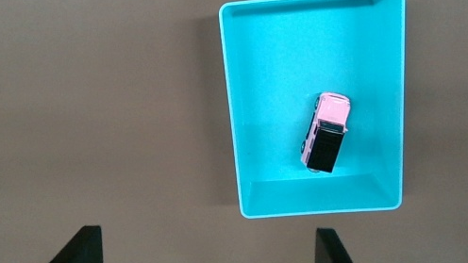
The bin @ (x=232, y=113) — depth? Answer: Around 508 millimetres.
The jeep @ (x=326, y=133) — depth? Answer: Around 559 millimetres.
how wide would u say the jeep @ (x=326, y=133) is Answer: I'd estimate 53 millimetres.
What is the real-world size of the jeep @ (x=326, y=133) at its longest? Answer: 126 millimetres end to end.
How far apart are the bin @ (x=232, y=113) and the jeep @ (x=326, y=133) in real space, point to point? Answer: About 156 millimetres apart.
